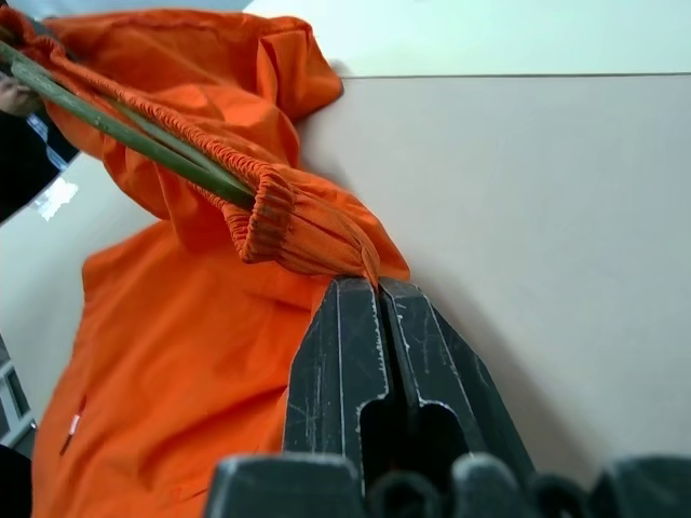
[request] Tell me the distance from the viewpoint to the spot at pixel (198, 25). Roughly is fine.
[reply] ~32 centimetres
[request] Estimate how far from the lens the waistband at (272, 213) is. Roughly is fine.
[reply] ~10 centimetres
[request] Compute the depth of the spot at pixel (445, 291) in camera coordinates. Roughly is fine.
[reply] ~20 centimetres
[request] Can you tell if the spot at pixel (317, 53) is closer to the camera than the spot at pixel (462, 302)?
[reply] No
